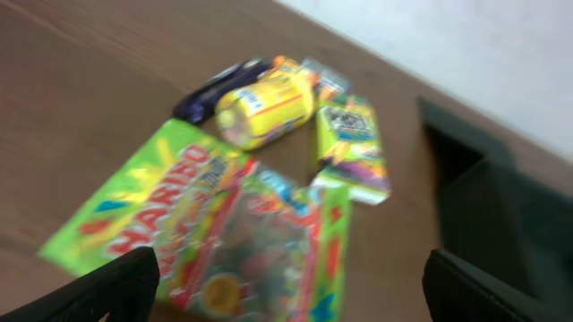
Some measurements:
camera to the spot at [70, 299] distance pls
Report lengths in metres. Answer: 0.061
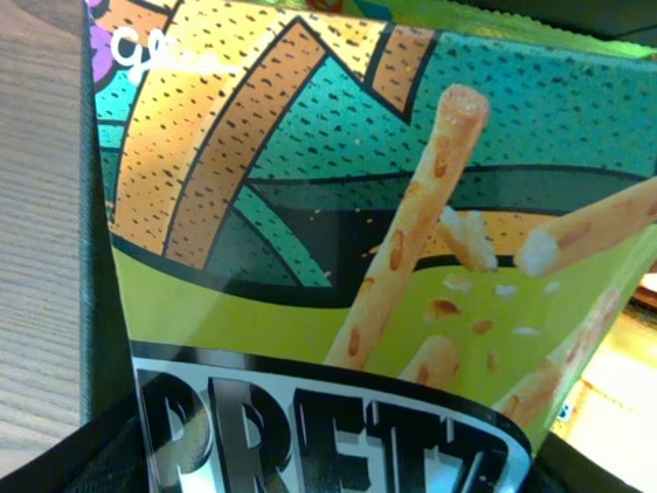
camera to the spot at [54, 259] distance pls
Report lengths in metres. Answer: 0.175
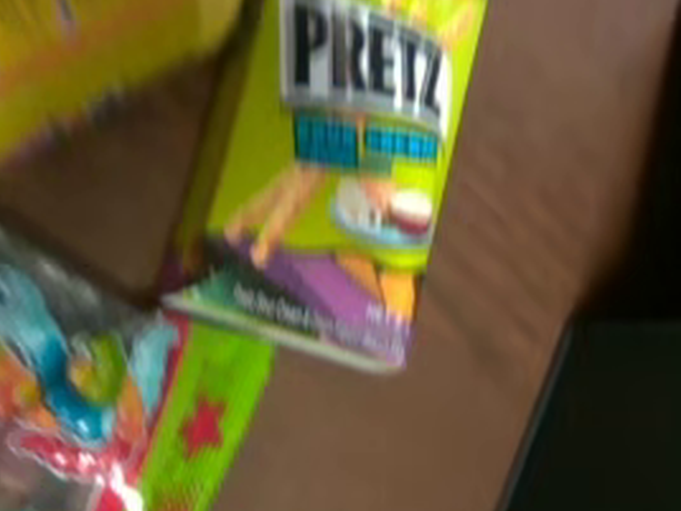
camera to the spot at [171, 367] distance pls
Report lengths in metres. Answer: 0.227
